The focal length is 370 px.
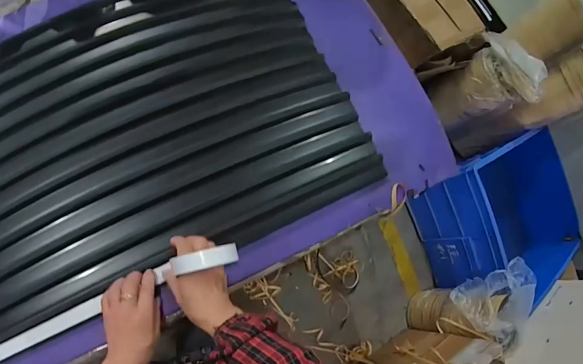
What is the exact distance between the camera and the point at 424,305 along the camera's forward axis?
1357 mm

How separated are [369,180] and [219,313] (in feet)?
1.132

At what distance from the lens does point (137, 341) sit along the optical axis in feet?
1.236

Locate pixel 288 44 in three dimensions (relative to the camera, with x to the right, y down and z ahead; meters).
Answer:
(0.006, -0.239, 0.619)

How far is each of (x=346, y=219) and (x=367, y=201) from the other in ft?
0.171

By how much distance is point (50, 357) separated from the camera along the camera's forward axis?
1.258ft

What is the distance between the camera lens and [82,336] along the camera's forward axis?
0.409m

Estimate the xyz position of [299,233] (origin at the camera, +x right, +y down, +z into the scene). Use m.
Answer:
(0.011, 0.076, 0.556)

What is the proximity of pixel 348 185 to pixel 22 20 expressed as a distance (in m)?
0.626

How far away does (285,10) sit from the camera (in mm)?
644

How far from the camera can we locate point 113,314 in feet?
1.276

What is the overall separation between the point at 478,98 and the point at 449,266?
692mm

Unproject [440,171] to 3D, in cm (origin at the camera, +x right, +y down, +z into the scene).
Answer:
(30.6, -3.5, 72.0)

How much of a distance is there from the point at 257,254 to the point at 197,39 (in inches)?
13.93

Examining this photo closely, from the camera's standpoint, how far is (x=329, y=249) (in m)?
1.355

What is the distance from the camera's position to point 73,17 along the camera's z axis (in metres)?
0.508

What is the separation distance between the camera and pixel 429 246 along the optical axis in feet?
5.007
